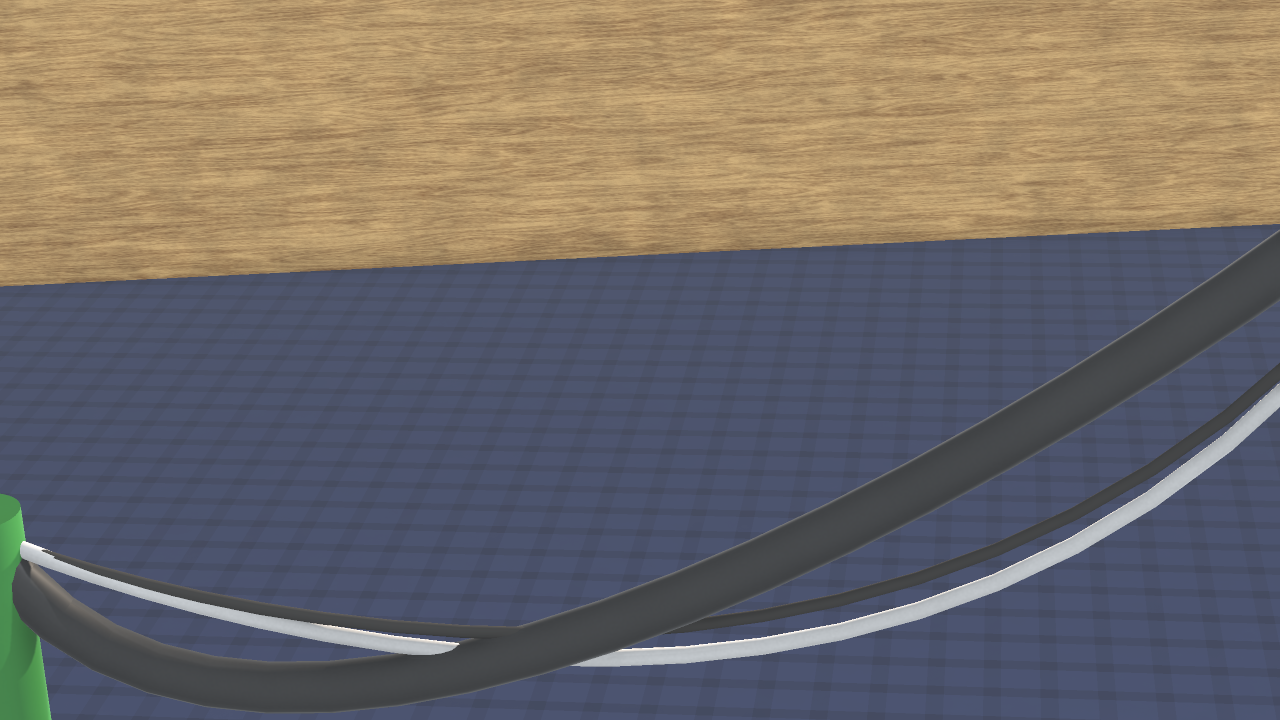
Question: what's the real distance the surface at <1213, 527> to the surface at <965, 459>
(in metres) Roughly is fine.
Answer: 2.3 m

Question: Say the depth of the surface at <1074, 250>. (in metres) Roughly is fine.
Answer: 3.7 m

Question: What distance is the surface at <1225, 676> from the camera at in metres? Roughly is fine.
Answer: 2.5 m

Question: Find the distance between the surface at <699, 619> and the camera. (in metres) Roughly is fine.
Answer: 0.6 m

Question: Estimate the distance from the camera to the surface at <510, 42>. (in metres) Roughly is fine.
Answer: 3.6 m

